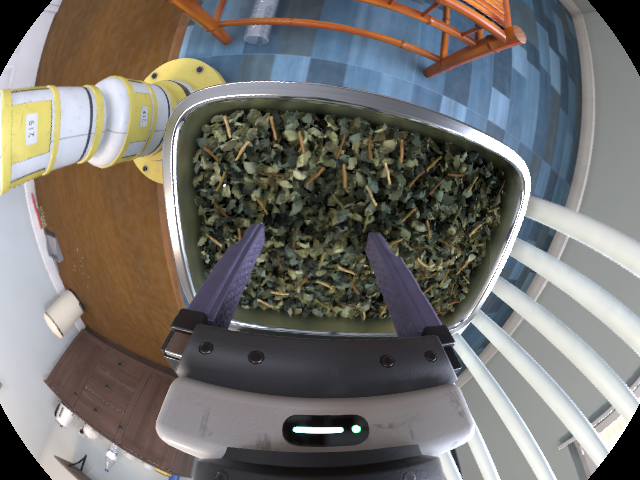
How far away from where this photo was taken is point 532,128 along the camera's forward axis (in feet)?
1.656

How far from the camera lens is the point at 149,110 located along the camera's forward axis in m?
0.302

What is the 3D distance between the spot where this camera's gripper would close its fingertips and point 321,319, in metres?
0.100

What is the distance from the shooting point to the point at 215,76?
439mm

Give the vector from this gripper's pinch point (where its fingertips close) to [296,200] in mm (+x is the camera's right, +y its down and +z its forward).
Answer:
(-15, -28, -5)

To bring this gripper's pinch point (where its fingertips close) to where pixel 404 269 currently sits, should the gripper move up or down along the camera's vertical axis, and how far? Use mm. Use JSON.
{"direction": "down", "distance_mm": 19}

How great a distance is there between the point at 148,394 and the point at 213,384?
1798 millimetres

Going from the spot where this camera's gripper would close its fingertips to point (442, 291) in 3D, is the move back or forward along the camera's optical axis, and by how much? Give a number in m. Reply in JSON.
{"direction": "forward", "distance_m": 0.042}

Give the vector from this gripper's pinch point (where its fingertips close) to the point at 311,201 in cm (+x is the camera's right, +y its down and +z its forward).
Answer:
(-0.4, -2.8, 0.0)

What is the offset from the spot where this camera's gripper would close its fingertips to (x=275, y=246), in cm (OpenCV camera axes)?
(-3.4, 0.7, 1.1)

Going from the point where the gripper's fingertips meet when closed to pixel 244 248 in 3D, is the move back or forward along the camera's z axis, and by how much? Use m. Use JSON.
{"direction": "back", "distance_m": 0.044}

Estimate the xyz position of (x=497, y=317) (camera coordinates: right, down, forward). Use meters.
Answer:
(1.108, 0.484, 0.971)

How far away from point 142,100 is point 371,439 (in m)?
0.557

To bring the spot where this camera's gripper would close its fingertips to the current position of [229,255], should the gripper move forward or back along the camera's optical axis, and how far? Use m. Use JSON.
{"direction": "back", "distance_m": 0.053}

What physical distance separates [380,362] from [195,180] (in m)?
0.176

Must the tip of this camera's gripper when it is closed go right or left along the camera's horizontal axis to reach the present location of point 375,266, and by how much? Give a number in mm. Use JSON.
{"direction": "right", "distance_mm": 41}

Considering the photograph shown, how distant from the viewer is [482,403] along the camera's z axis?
36.66 inches

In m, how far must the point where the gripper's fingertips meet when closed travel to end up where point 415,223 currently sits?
0.086

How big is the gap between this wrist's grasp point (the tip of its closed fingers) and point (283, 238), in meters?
0.037

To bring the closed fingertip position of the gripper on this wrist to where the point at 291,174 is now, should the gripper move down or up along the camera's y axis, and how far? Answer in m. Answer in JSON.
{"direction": "up", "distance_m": 0.047}
